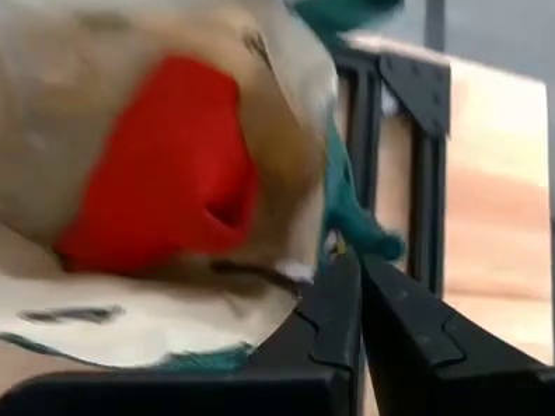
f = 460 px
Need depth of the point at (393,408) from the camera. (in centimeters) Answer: 7.7
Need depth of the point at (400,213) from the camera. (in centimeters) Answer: 32.5
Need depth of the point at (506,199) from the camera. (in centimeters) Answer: 34.6
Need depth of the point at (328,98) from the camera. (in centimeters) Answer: 19.0
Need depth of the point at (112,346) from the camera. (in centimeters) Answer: 14.7
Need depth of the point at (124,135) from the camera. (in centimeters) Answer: 19.9
